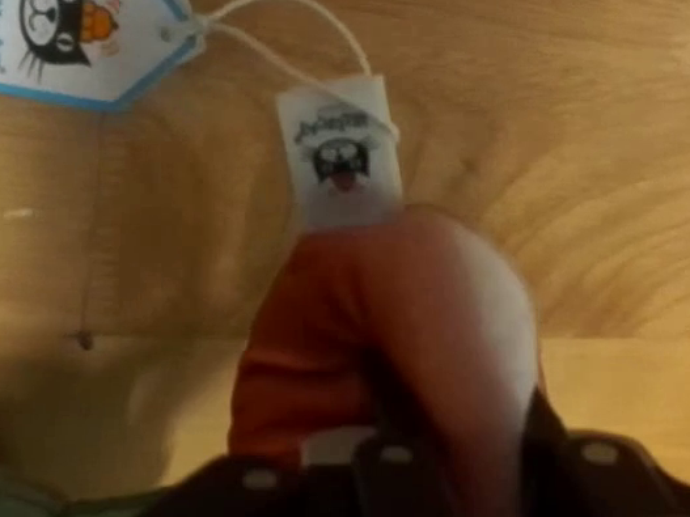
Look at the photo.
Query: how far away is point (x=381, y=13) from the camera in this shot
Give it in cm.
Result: 21.2 cm.
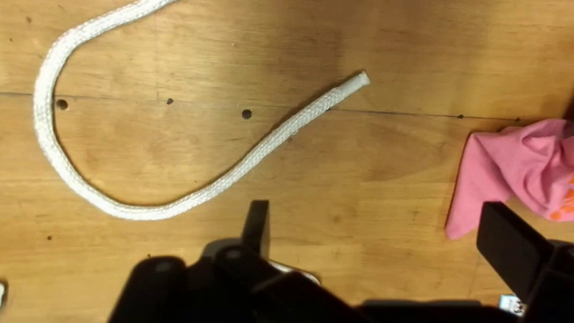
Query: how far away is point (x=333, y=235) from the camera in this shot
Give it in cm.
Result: 43.2 cm.
